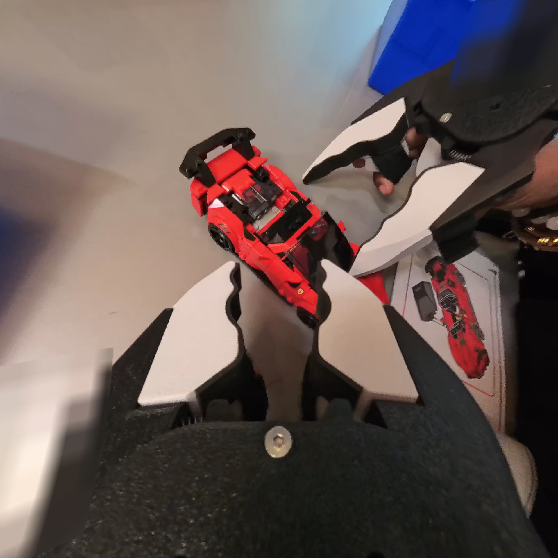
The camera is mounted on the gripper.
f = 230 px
The actual distance between the spot at pixel (192, 117) and the spot at pixel (351, 0) is close to 15 inches.
The spot at pixel (317, 222) has a depth from the camera of 6 inches.
The distance of the spot at pixel (295, 35) from the spot at pixel (8, 90) is about 12 inches.
Comparing the spot at pixel (192, 117) and the spot at pixel (295, 35), the smaller distance from the camera belongs to the spot at pixel (192, 117).
The estimated distance from the spot at pixel (260, 7) to the spot at pixel (317, 222) is 13 inches.
